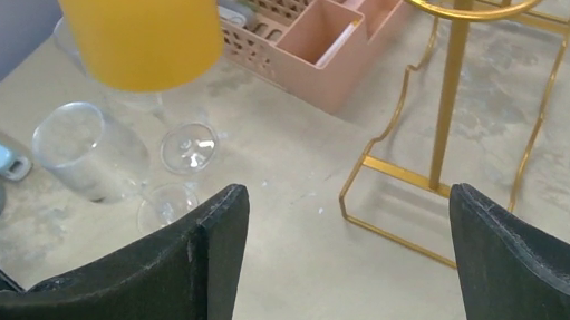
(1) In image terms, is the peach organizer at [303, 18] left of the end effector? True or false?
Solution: True
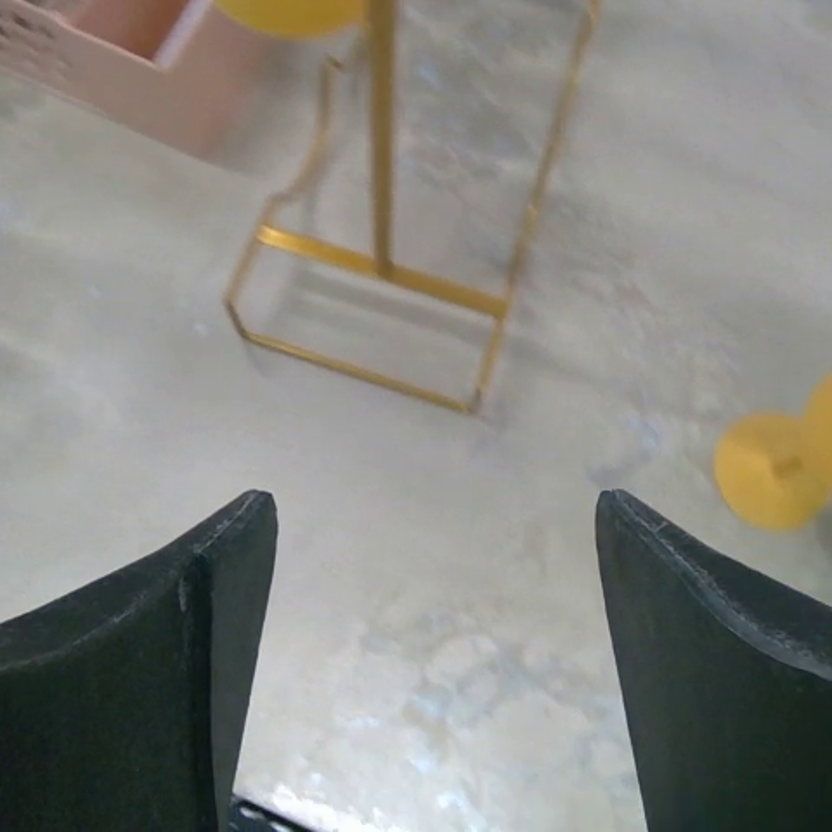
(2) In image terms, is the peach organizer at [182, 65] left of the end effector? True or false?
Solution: True
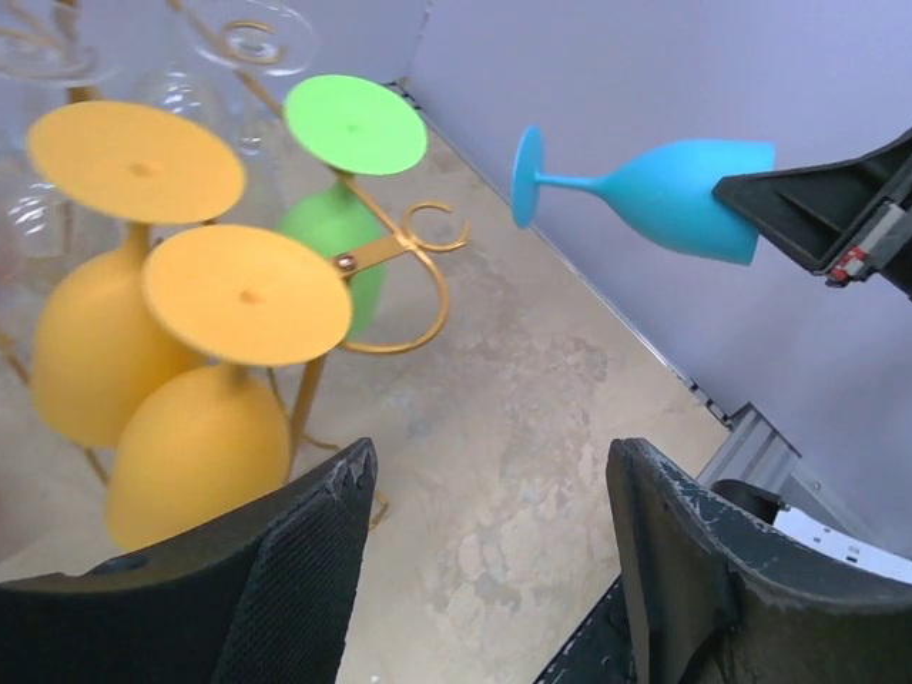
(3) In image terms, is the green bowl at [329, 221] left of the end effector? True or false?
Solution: True
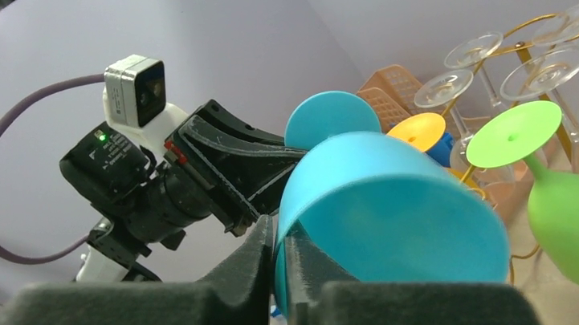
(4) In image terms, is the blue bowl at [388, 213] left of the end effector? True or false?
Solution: False
